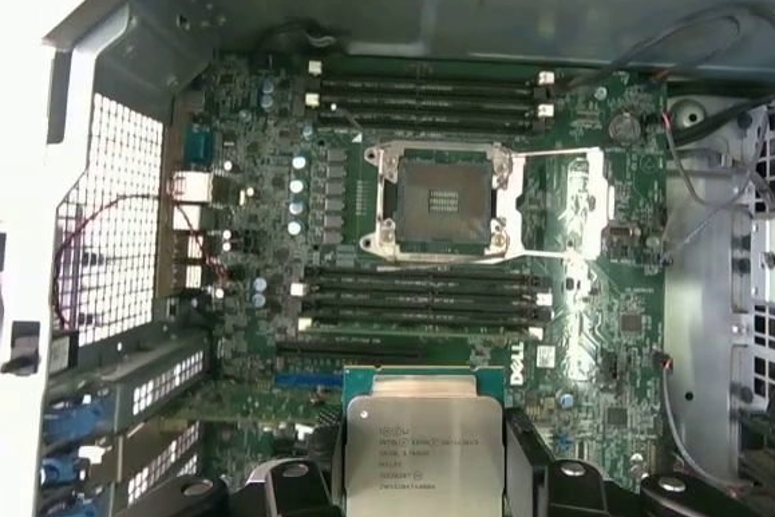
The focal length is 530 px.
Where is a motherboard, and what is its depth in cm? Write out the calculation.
Position in the image: (424, 212)
Opposite edges: (178, 268), (662, 276)
Apparent size = √((662 − 178)² + (276 − 268)²) = 484 px
Physical size ≈ 30.1 cm
Depth = focal length × physical size / apparent size = 530 × 30.1 / 484 = 33.0 cm
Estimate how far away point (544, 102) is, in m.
0.327
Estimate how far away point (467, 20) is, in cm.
27.9
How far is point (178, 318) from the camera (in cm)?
31.4
